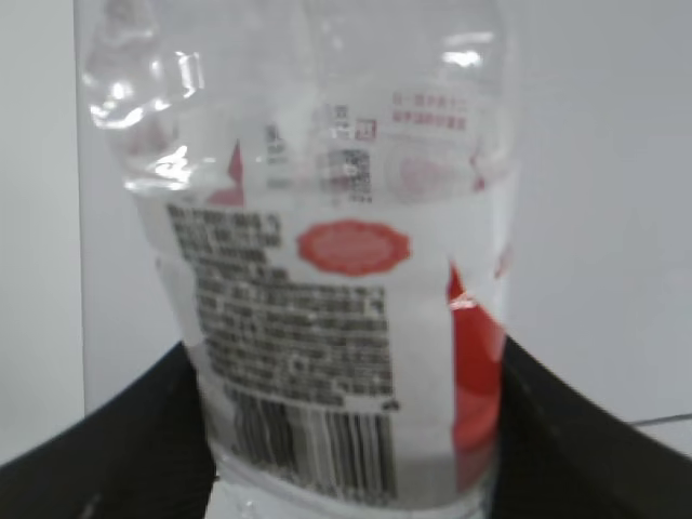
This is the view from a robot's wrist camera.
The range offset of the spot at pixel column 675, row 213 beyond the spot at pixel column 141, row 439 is 9.2 in.
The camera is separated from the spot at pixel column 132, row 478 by 2.7 in.
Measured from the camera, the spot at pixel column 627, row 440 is 2.8 in away.
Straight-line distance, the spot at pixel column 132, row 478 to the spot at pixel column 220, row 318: 0.9 in.
